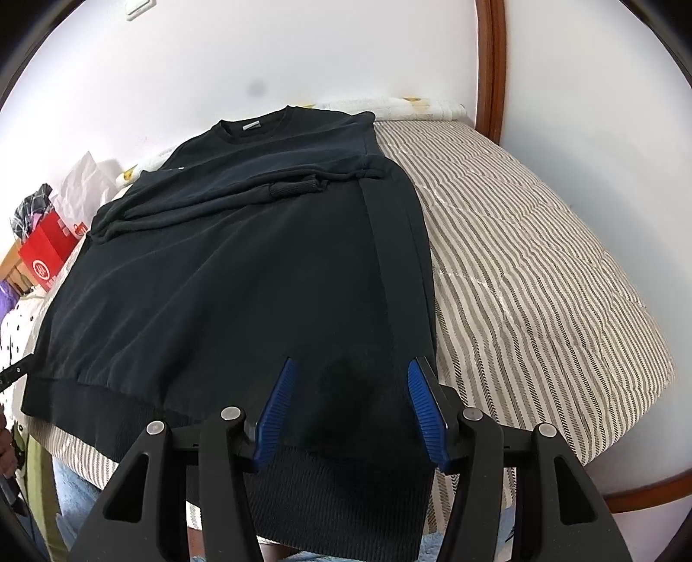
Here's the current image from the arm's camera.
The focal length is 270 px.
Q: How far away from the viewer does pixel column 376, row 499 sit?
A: Roughly 10.3 centimeters.
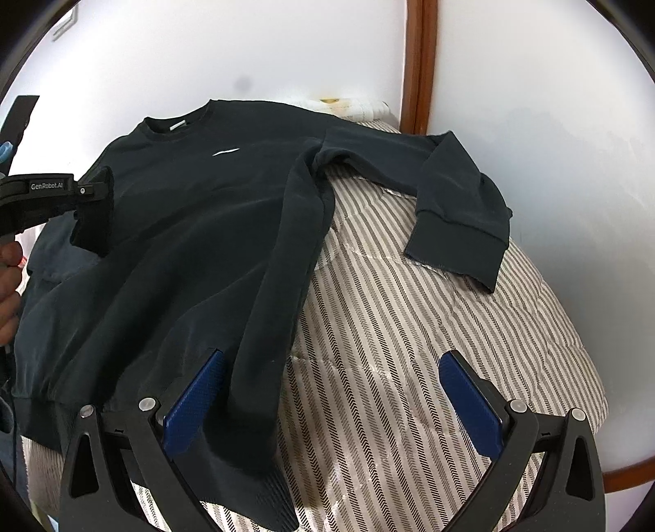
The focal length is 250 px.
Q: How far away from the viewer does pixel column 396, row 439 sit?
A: Roughly 12.4 centimeters.
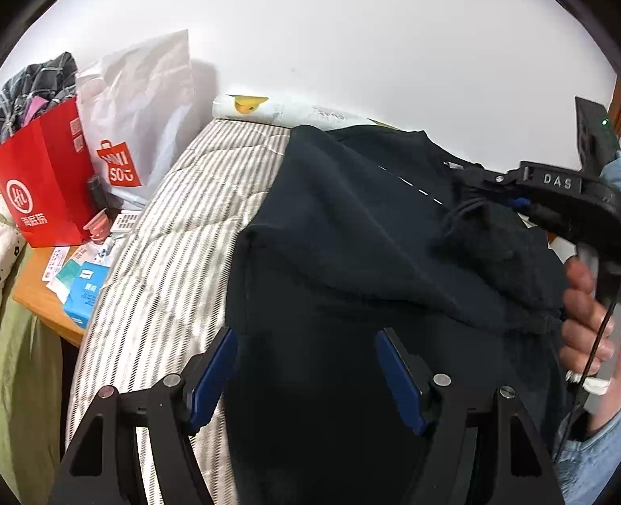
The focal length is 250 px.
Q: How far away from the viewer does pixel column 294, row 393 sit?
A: Roughly 13.1 centimeters.
